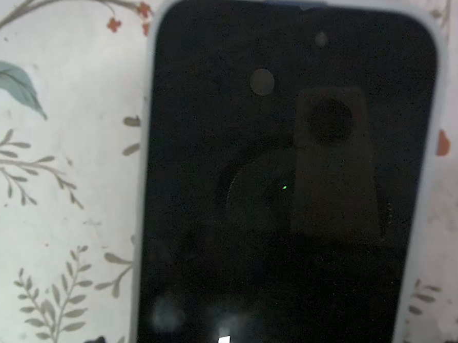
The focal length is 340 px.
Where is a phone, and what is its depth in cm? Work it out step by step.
Location: (294, 94)
Edges: (140, 232), (414, 251)
Span in pixels = √((414 − 140)² + (251 − 232)²) = 275 px
Actual span ≈ 7.3 cm
Distance = focal length × actual span ÷ span in pixels = 340 × 7.3 ÷ 275 = 9.0 cm
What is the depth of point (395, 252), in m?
0.086
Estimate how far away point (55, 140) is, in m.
0.107
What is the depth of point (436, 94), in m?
0.080
